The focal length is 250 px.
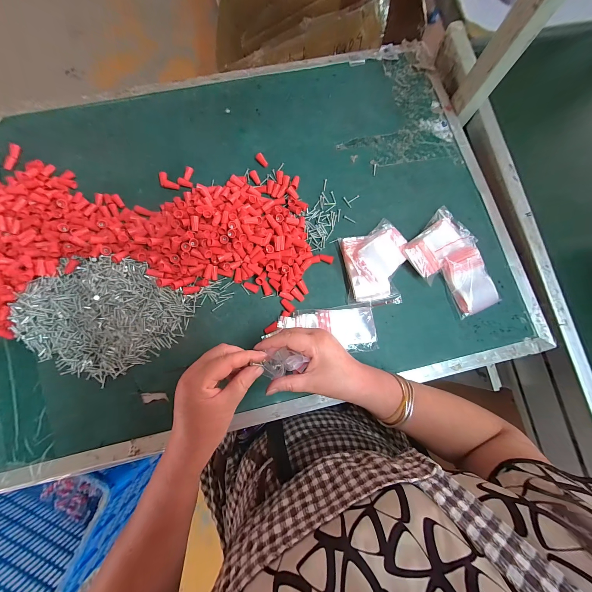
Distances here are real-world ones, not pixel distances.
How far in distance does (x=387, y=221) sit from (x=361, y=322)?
169 millimetres

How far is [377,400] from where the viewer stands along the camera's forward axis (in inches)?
11.71

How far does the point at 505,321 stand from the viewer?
1.224 ft

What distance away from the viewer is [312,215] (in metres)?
0.400

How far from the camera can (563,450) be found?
403 mm

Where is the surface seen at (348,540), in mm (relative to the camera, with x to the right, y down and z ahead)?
(40, 186, 189)

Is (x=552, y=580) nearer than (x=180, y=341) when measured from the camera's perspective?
Yes

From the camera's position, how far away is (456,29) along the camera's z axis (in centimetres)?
46.7

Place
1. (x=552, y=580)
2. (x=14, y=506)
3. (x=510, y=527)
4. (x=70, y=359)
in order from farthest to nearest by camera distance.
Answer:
(x=14, y=506) → (x=70, y=359) → (x=510, y=527) → (x=552, y=580)

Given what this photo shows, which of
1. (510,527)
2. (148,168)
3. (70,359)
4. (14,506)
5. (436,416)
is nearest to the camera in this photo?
(510,527)

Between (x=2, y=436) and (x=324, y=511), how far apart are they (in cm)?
43.8

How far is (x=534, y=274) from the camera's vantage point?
1.257 ft

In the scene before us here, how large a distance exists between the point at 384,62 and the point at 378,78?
4.6cm

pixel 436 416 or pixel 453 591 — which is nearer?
pixel 453 591

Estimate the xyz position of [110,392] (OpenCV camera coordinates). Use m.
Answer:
(-0.261, 0.135, 0.349)

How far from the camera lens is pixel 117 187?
413 mm

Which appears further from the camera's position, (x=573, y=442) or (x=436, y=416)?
(x=573, y=442)

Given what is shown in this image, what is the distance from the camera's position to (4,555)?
81.9 cm

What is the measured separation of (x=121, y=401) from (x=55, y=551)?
3.672ft

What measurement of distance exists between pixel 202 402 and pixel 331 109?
0.507 m

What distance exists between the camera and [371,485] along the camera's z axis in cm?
21.7

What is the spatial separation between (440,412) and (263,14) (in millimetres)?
1437

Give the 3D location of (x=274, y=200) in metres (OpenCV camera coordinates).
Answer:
(-0.034, -0.153, 0.398)
